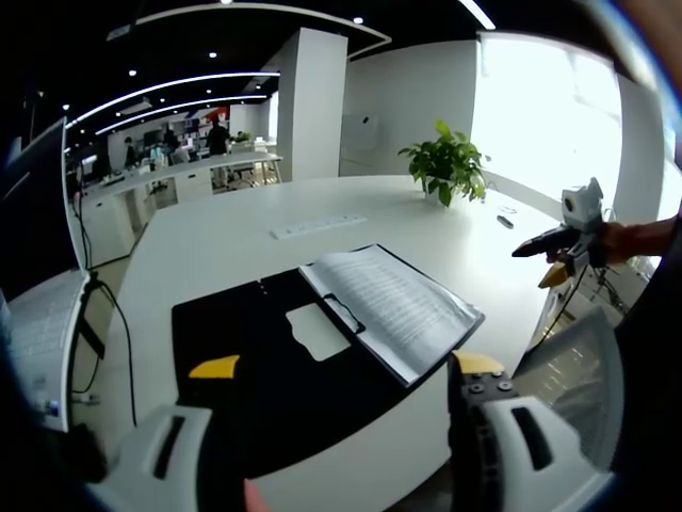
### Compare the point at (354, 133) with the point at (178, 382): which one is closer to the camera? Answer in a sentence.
Weighing the point at (354, 133) against the point at (178, 382) for camera distance, the nearer is the point at (178, 382).

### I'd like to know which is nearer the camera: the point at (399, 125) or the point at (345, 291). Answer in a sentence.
Checking the point at (399, 125) against the point at (345, 291), the one with less depth is the point at (345, 291).

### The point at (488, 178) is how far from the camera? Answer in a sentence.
The distance from the camera to the point at (488, 178) comes out to 195.1 centimetres.

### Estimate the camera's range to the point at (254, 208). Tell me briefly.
The depth of the point at (254, 208) is 75.5 centimetres.

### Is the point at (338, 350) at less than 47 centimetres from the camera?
yes

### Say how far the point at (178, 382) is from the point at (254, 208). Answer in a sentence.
The point at (178, 382) and the point at (254, 208) are 65.7 centimetres apart.

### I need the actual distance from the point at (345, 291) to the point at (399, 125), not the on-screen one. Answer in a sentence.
The point at (345, 291) and the point at (399, 125) are 304.3 centimetres apart.

